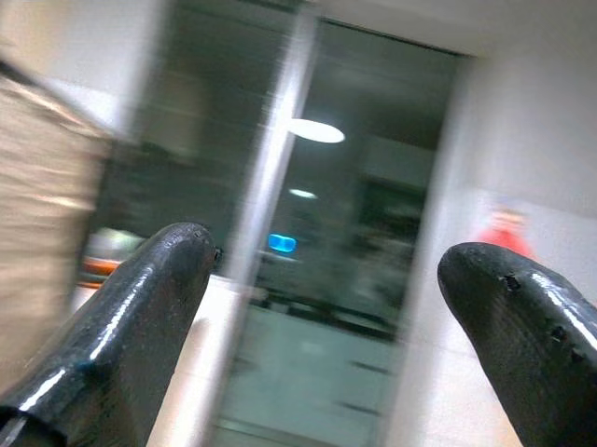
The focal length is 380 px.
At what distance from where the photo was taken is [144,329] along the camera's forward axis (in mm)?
65

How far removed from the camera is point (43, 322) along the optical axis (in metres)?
0.45

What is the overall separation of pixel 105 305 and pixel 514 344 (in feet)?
0.25

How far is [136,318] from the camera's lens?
0.06 m

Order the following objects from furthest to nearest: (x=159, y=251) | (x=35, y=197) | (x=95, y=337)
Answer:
(x=35, y=197) → (x=159, y=251) → (x=95, y=337)

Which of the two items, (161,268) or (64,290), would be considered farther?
(64,290)

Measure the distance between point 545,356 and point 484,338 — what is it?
1.8 centimetres

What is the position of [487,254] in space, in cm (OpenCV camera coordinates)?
(4.4, 0.8, 8.5)

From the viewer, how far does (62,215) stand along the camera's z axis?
1.465 feet

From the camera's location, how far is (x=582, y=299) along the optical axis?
64 mm

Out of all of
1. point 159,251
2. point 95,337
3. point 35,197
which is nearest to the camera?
point 95,337

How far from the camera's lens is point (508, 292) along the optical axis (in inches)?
2.90

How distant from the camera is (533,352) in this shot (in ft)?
0.22

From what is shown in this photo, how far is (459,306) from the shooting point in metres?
0.09

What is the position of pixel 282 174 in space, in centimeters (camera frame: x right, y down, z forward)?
(-3.7, -14.8, 123.6)

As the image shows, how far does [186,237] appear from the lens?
0.286ft

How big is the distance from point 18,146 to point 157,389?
401mm

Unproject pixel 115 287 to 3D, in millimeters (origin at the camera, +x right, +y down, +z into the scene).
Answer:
(-33, 12, 70)

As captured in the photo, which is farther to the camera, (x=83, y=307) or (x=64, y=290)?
(x=64, y=290)

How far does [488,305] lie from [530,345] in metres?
0.01

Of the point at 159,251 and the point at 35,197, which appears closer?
the point at 159,251

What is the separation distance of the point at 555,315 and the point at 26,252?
0.47 metres

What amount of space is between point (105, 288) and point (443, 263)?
0.270 feet
